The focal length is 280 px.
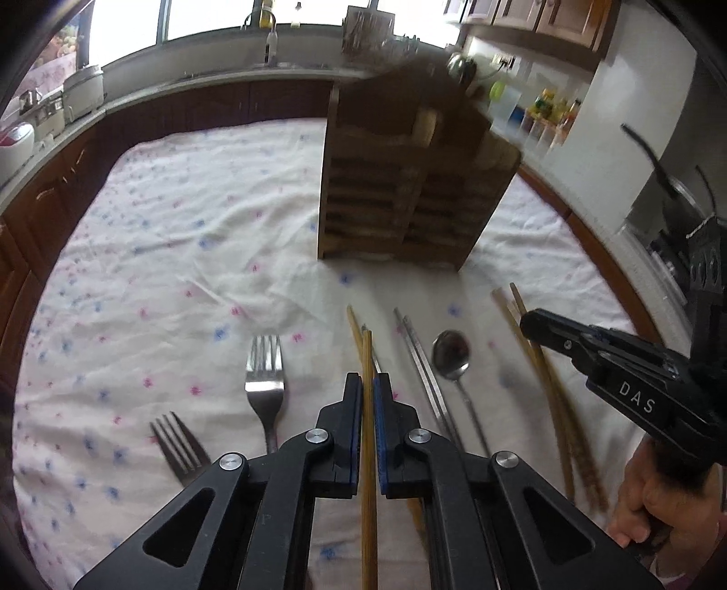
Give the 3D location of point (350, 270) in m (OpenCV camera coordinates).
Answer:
(-0.016, -0.034, 0.238)

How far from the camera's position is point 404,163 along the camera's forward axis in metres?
0.174

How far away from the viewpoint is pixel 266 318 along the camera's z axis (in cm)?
19.5

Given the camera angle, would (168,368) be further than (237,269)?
No

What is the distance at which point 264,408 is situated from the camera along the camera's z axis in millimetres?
151

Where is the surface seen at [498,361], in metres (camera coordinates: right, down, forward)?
(0.109, 0.042, 0.214)

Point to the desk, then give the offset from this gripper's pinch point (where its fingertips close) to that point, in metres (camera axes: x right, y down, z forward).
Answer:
[191, 218], offset (-0.188, -0.133, 0.113)

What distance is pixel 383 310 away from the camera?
22.0cm

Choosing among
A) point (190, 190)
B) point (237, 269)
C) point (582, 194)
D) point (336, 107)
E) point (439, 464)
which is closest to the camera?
point (439, 464)

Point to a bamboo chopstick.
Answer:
(367, 359)

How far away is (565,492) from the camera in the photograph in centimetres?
14.8

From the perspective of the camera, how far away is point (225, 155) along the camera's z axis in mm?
330

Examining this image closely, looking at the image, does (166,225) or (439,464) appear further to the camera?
(166,225)

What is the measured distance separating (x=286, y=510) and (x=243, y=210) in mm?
284

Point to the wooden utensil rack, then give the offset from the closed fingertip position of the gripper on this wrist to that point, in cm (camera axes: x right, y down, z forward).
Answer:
[409,191], offset (3.1, -12.4, 6.3)

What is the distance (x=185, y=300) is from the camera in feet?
0.615

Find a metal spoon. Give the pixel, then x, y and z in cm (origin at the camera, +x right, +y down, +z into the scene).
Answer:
(451, 354), at (6.0, 3.1, 19.3)

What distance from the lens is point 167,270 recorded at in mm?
199

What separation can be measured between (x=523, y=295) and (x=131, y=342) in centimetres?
36.8

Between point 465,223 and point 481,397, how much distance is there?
0.145 meters

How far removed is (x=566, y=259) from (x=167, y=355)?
0.489 metres
